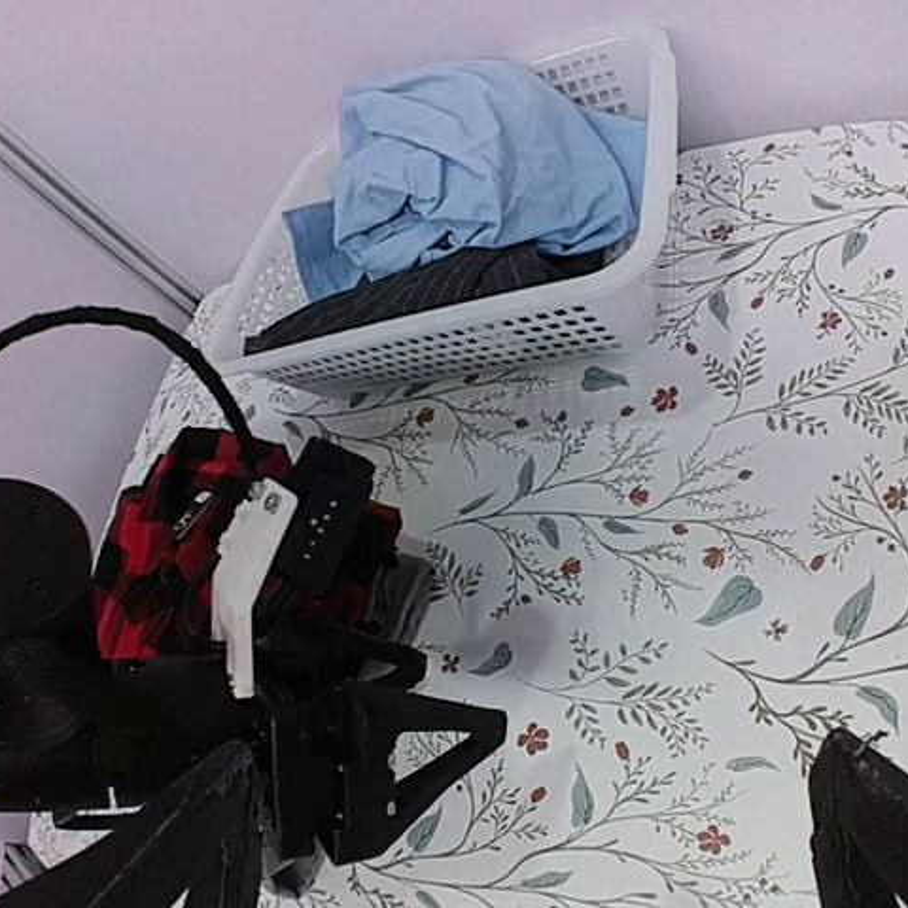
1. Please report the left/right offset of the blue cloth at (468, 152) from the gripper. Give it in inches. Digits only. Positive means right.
-1.5
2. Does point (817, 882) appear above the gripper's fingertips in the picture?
no
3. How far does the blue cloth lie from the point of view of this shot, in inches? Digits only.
15.2
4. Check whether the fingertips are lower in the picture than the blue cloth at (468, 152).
yes
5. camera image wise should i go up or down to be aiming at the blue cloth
up
